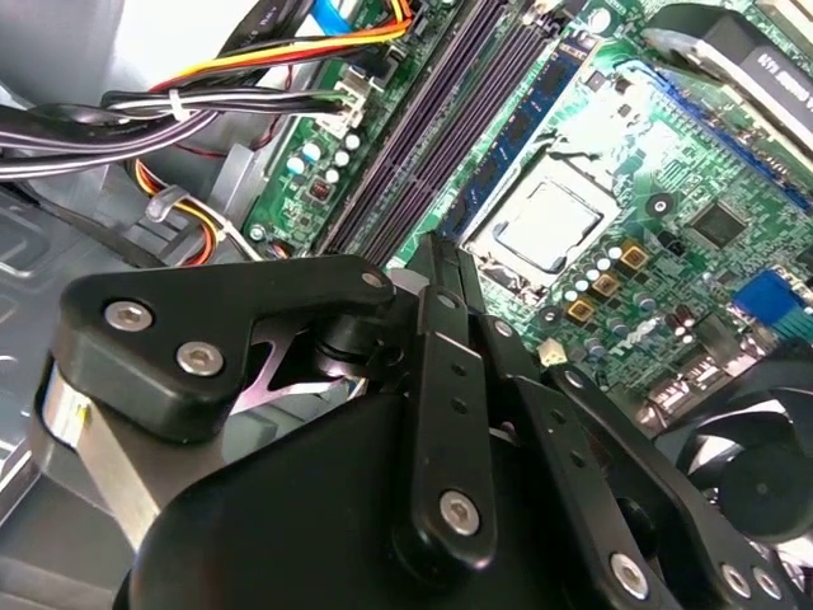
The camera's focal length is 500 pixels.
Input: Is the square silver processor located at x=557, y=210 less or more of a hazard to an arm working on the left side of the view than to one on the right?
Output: less
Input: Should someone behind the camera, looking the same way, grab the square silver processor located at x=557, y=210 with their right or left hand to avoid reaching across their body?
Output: right
